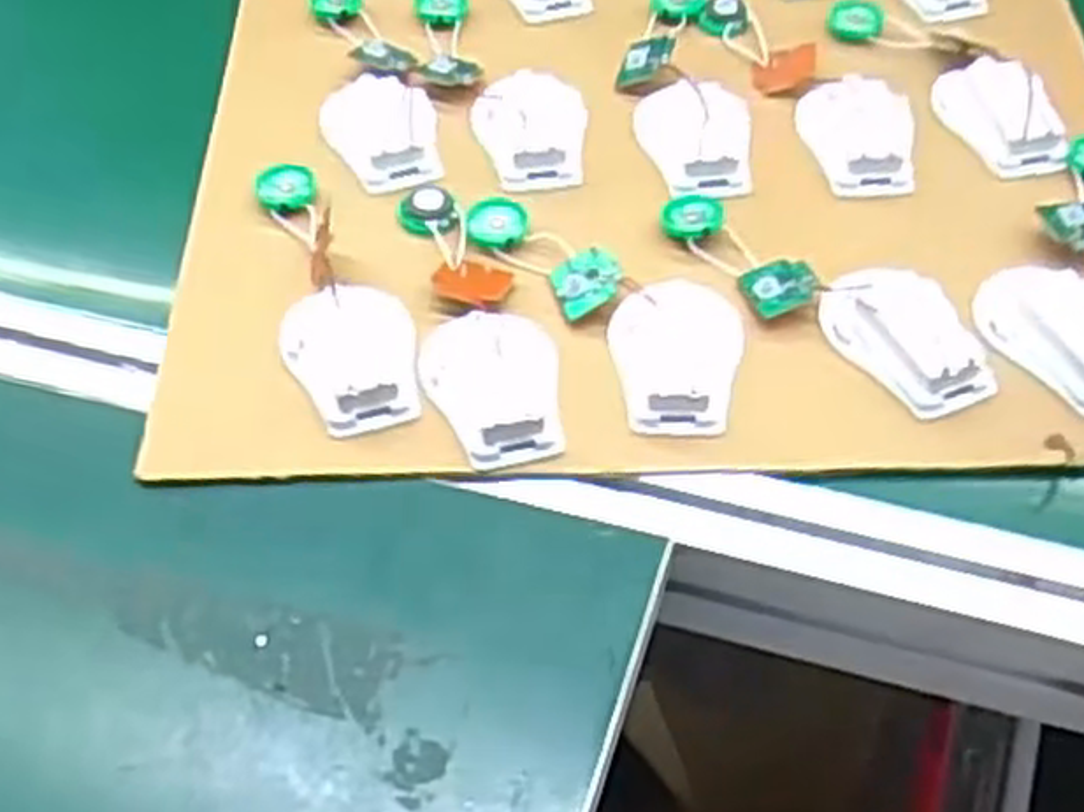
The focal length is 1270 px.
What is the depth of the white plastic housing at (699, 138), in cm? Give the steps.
Edges: (690, 79), (690, 194)
Actual size: about 5.4 cm
Apparent size = 194 - 79 = 115 px
Depth = focal length * actual size / apparent size = 1270 * 5.4 / 115 = 59.6 cm
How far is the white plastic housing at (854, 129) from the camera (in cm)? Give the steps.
Edges: (857, 75), (857, 198)
Actual size: about 5.8 cm
Apparent size = 198 - 75 = 123 px
Depth = focal length * actual size / apparent size = 1270 * 5.8 / 123 = 59.9 cm
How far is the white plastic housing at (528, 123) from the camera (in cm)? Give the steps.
Edges: (528, 70), (528, 192)
Actual size: about 5.7 cm
Apparent size = 192 - 70 = 122 px
Depth = focal length * actual size / apparent size = 1270 * 5.7 / 122 = 59.3 cm
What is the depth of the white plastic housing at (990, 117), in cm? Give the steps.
Edges: (956, 67), (1062, 170)
Actual size: about 7.0 cm
Apparent size = sqrt((1062 - 956)^2 + (170 - 67)^2) = 148 px
Depth = focal length * actual size / apparent size = 1270 * 7.0 / 148 = 60.1 cm
